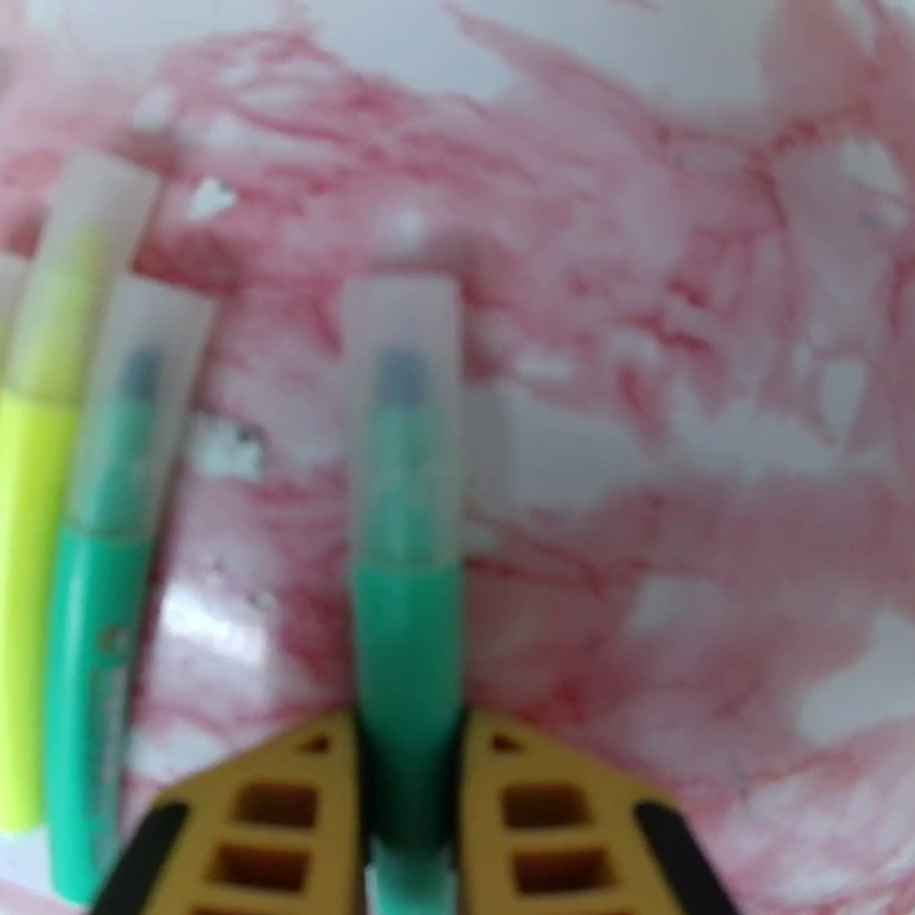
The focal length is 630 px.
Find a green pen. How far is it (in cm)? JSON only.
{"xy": [404, 633], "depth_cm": 7.7}
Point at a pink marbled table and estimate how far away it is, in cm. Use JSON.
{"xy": [752, 376], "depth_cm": 8.5}
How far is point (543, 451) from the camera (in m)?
0.087
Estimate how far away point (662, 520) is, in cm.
8.8
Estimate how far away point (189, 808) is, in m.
0.060
